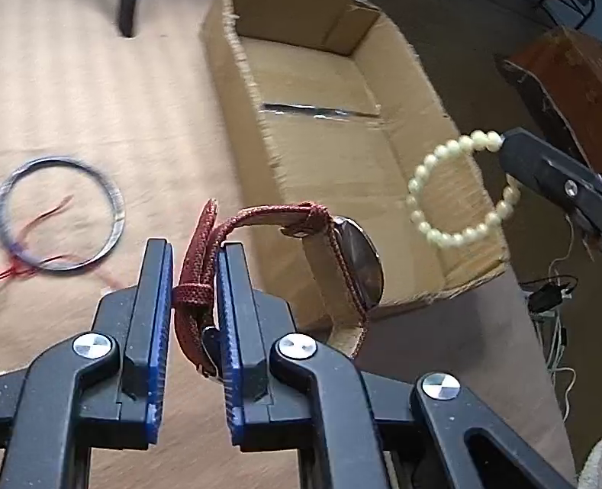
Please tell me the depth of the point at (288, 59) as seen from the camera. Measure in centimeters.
38.2
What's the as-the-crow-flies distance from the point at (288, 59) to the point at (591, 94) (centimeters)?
140.7
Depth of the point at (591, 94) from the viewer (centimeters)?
131.6
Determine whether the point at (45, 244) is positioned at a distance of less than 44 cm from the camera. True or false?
true
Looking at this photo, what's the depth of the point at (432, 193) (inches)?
14.7
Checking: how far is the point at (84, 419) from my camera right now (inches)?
2.6
